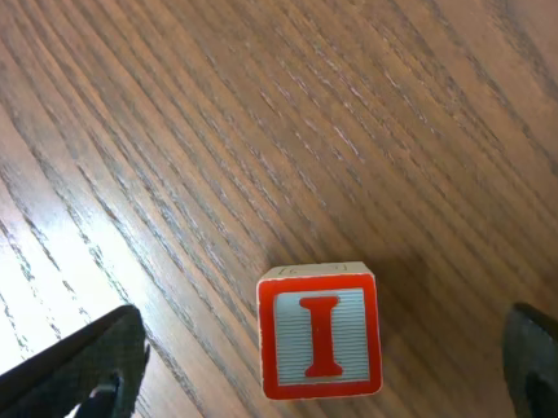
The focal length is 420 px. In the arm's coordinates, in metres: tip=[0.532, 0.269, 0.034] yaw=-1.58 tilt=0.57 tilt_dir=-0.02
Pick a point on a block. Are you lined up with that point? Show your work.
Block: pixel (316, 297)
Spot straight below the gripper: (316, 331)
Offset right in the image ≈ 0.000 m
Offset up in the image ≈ 0.008 m
Image right, in the arm's axes = (cos(yaw), sin(yaw)) = (cos(-1.58), sin(-1.58)) = (-0.009, -1.000)
Image up, in the arm's axes = (-sin(yaw), cos(yaw)) = (1.000, -0.009)
Move = offset right × image right + offset up × image up = 0.000 × (-0.009, -1.000) + 0.008 × (1.000, -0.009) = (0.008, 0.000) m
New position = tip + move = (0.532, 0.269) + (0.008, 0.000) = (0.540, 0.269) m
Distance to move = √(0.008² + 0.000²) = 0.008 m
Lined up (within 0.02 m)? 0.008 < 0.02, so yes
